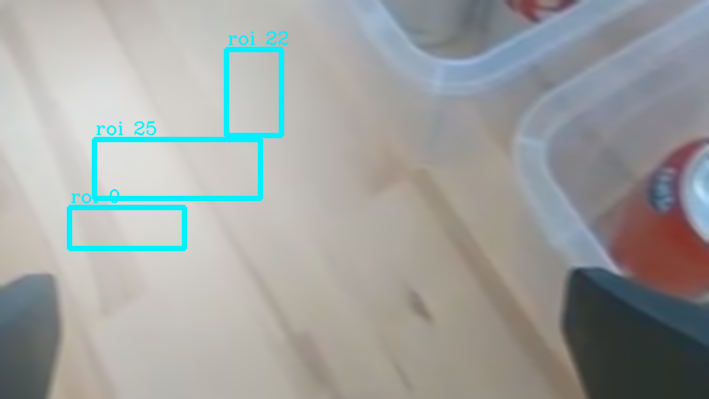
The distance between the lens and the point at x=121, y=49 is 48.0 centimetres.
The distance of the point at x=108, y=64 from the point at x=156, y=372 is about 20.5 centimetres.
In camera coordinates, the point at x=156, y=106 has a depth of 46.7 centimetres.
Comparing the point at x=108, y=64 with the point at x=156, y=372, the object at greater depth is the point at x=108, y=64.
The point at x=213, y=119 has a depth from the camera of 46.3 centimetres.
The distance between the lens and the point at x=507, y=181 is 44.9 centimetres.
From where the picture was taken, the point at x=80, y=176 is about 45.1 centimetres away.
